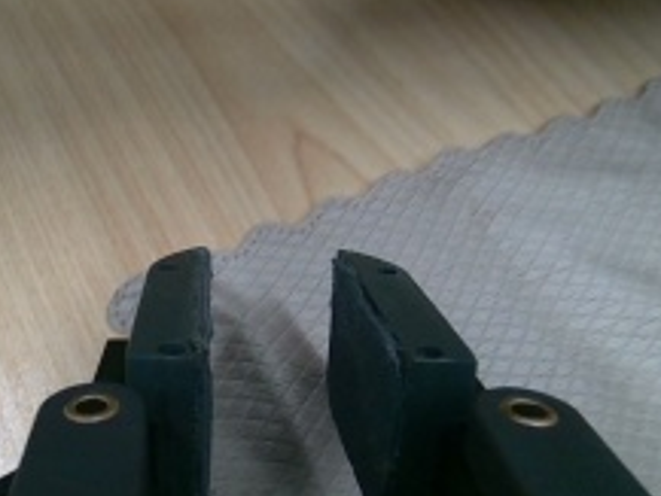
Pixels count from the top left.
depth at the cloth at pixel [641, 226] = 14.4 cm
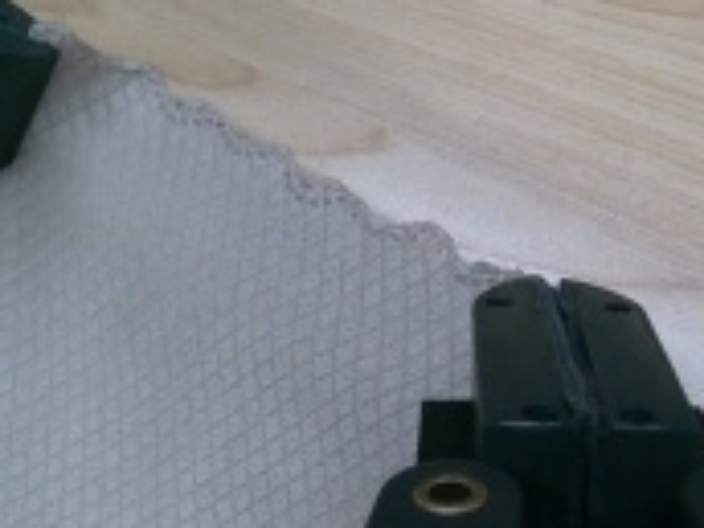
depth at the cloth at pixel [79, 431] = 13.1 cm
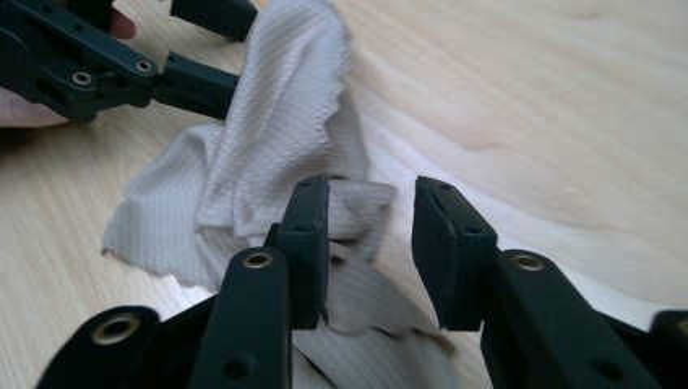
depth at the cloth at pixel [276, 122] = 14.2 cm
